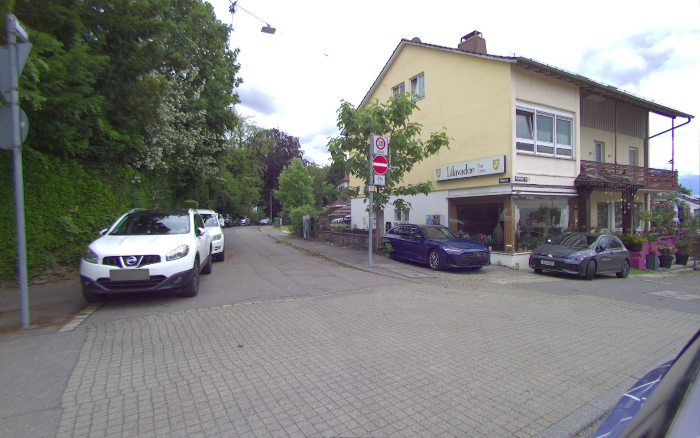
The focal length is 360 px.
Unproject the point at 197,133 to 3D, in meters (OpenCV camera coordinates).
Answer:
(-5.67, -3.00, 13.90)

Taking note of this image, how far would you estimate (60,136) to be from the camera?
7.67 m

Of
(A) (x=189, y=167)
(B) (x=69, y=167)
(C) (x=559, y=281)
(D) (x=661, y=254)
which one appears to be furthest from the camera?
(D) (x=661, y=254)

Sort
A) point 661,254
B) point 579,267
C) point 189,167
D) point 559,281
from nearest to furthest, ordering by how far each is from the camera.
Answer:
point 559,281
point 579,267
point 189,167
point 661,254

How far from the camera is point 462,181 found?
14818 millimetres

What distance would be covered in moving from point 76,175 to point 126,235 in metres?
3.02

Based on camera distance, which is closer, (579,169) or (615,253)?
(615,253)

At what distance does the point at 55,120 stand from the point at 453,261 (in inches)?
400

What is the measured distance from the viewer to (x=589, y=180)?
47.2 feet

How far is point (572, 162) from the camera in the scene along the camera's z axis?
14781 mm

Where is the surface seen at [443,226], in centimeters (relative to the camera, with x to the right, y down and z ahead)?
(357, 41, 1317)

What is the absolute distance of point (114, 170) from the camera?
9587 mm

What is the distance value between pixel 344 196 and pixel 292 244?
5655mm

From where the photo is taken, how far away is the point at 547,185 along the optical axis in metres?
13.8

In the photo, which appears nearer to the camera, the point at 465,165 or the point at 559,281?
the point at 559,281

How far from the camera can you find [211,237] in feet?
30.7

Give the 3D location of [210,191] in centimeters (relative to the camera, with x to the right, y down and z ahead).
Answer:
(-1371, -226, 3687)

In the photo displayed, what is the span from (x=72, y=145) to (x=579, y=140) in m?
17.1

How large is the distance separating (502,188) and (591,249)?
11.3ft

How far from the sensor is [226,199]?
152 feet

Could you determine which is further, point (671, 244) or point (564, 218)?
point (671, 244)

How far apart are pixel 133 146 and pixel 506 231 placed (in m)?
12.5

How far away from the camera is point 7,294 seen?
21.8ft
